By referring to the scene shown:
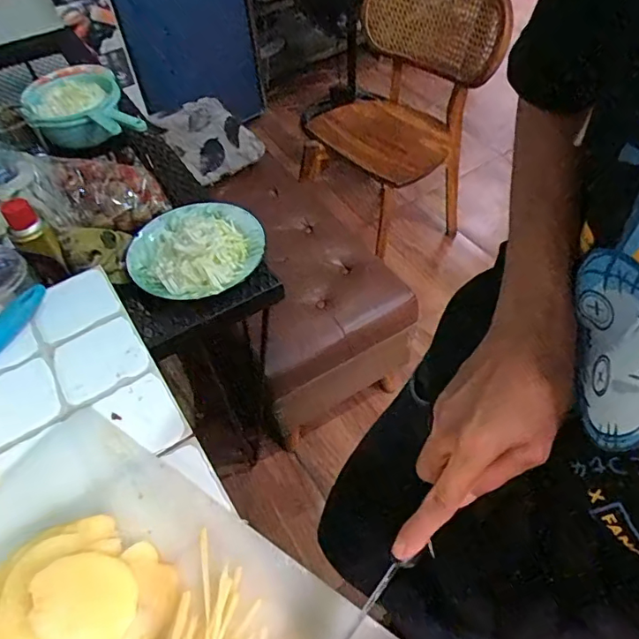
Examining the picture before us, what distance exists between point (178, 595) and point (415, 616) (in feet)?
0.575

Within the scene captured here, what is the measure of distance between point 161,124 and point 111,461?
1172 mm

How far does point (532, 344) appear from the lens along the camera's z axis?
12.11 inches

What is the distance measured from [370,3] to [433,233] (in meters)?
0.809

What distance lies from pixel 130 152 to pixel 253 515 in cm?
91.6

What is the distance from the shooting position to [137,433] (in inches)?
16.52

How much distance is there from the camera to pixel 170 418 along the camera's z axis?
1.415ft

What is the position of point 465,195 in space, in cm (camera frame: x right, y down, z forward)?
(60.5, -51.4, 206.1)

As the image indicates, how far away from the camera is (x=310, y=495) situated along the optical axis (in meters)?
1.354

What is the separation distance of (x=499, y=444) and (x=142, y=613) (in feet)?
0.841

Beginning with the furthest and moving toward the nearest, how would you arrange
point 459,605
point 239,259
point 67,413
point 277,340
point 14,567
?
point 277,340 > point 239,259 > point 67,413 > point 459,605 > point 14,567

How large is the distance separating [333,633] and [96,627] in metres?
0.150

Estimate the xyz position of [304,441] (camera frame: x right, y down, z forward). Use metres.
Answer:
(-0.043, 0.344, 1.400)

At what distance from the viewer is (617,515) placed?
0.962ft

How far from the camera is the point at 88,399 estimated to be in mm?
443

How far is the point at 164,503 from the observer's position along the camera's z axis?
380 millimetres

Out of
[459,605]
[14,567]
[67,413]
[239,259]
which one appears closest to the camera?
[14,567]

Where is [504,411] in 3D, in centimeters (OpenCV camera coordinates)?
(10.9, 5.5, 29.5)

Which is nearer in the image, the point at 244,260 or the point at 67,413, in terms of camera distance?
the point at 67,413

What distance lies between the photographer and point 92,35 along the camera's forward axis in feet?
4.749

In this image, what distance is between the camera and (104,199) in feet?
2.550

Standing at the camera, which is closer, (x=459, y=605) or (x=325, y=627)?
(x=325, y=627)

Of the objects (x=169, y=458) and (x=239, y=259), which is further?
(x=239, y=259)
